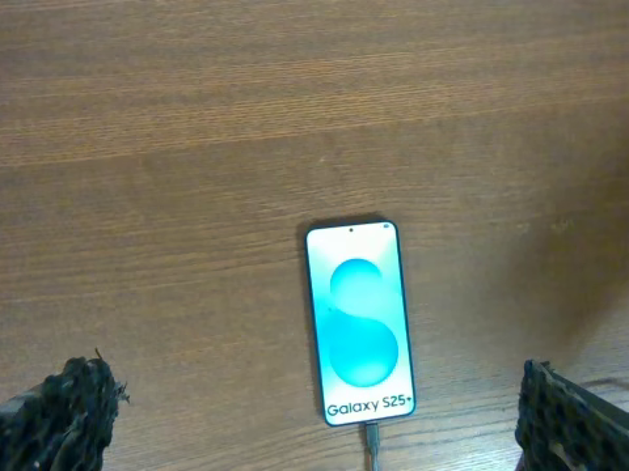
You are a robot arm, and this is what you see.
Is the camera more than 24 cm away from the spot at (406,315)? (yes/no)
Yes
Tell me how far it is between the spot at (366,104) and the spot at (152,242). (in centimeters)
Around 20.6 cm.
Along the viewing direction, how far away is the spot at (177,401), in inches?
The camera is 13.1 in from the spot at (177,401).
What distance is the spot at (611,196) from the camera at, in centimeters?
37.3 cm from the camera.
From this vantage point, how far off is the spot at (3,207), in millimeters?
The depth is 325 mm.
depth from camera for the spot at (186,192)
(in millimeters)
I'd say 338 mm.
